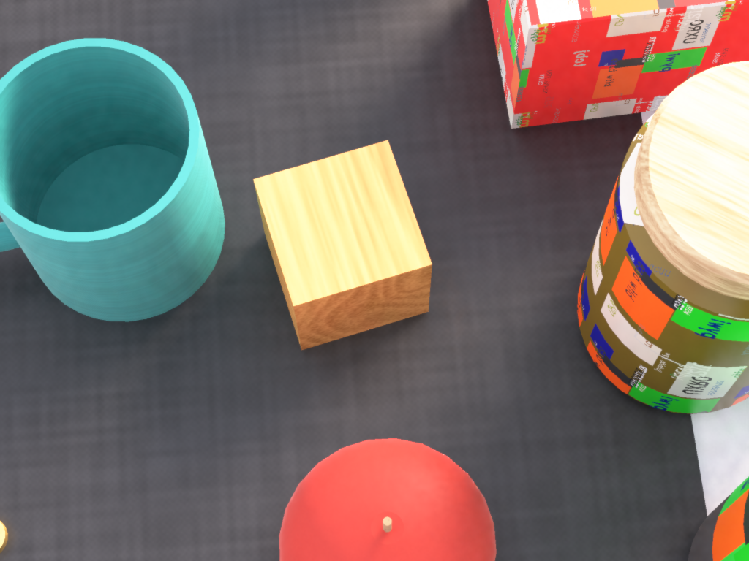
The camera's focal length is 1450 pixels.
> does the block located at (345, 244) sit closer to the lens than the spot at (57, 21) does
True or false?
True.
> What is the depth value of the spot at (611, 383)?
From the look of it, the spot at (611, 383) is 502mm from the camera.
> Which is closer to the camera if you compare the spot at (731, 258) and the spot at (453, 464)?
Of the spot at (453, 464) and the spot at (731, 258), the one nearer the lens is the spot at (731, 258).
> How far does the camera sit from the spot at (11, 230)?
The range from the camera to the spot at (11, 230) is 464mm.
> I'd like the distance from the camera to the spot at (303, 289).
Looking through the camera, the spot at (303, 289) is about 466mm away.
